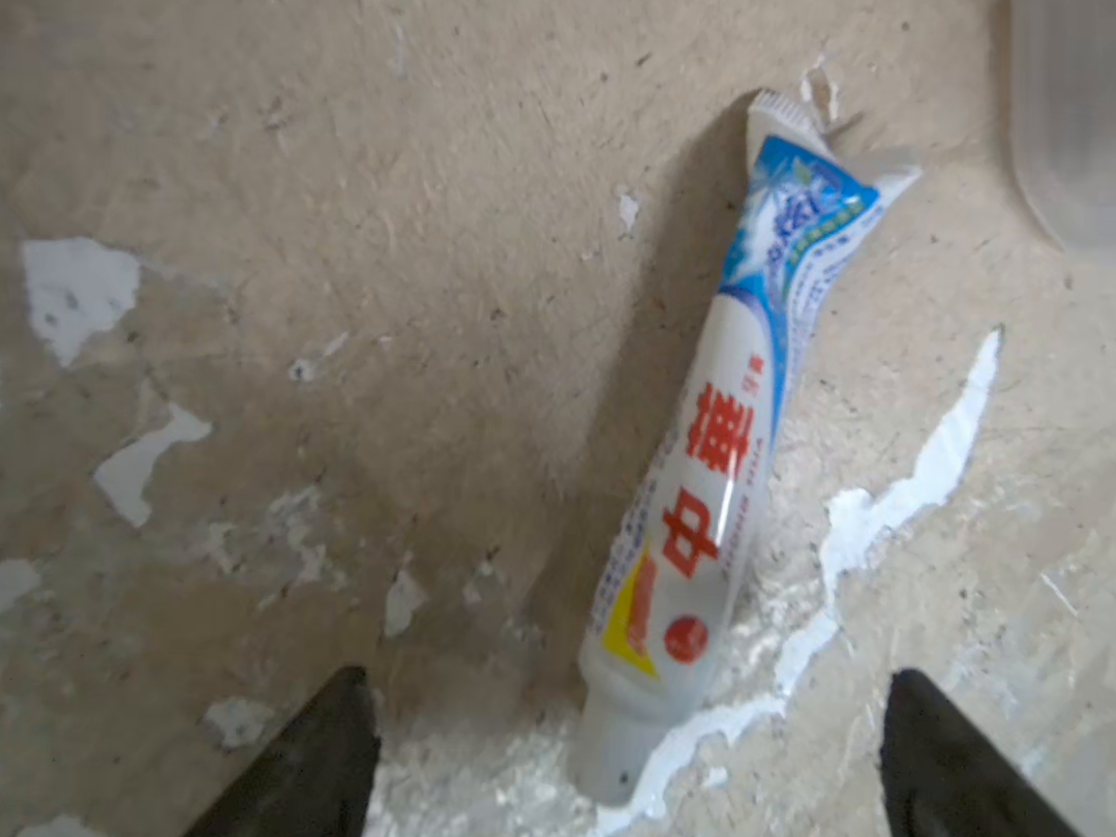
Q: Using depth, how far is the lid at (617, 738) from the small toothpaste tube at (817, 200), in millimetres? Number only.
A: 77
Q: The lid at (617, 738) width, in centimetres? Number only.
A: 1
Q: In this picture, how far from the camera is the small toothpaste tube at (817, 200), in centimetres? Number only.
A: 10
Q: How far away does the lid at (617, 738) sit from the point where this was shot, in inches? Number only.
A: 4
